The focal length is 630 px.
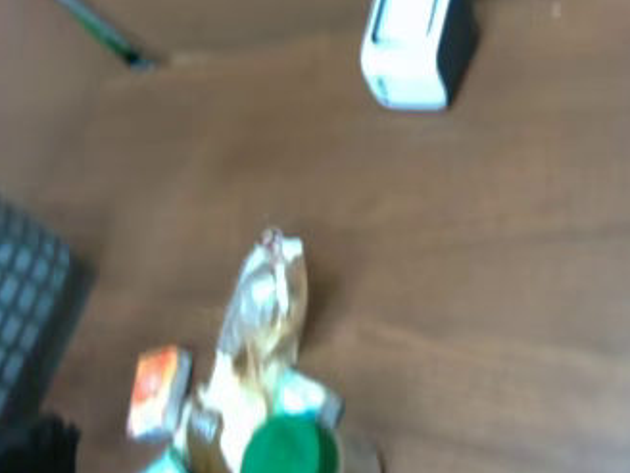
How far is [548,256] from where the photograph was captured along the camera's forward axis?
460 mm

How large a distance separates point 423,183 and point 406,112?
0.101 m

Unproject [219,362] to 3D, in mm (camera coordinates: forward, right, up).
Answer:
(517, -74, -100)

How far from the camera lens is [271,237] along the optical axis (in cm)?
57.1

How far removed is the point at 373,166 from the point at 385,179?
2.6cm

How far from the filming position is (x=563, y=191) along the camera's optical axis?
1.573 ft

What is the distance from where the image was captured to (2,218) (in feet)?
2.349

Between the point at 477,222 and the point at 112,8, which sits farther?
the point at 112,8

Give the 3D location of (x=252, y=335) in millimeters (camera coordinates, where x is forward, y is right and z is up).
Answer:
(528, -49, -81)

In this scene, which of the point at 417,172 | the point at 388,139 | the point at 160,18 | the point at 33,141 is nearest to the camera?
the point at 417,172

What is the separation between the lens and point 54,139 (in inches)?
43.48

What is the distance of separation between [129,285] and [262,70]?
32.3 cm

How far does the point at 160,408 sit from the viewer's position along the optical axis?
1.953ft

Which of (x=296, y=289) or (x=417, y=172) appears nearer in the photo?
(x=296, y=289)

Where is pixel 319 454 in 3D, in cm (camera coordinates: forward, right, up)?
(40.2, 0.4, -13.8)

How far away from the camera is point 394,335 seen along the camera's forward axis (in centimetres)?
51.1

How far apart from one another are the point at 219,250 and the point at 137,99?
1.409ft

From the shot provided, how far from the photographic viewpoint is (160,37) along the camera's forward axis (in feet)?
3.396

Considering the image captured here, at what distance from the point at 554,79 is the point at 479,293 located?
0.705 ft

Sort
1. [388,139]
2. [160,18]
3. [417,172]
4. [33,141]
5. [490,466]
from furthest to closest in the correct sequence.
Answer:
[33,141], [160,18], [388,139], [417,172], [490,466]

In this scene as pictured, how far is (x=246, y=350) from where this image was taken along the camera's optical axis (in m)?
0.532

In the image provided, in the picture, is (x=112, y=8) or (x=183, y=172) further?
(x=112, y=8)

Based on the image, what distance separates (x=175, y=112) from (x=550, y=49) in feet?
1.811
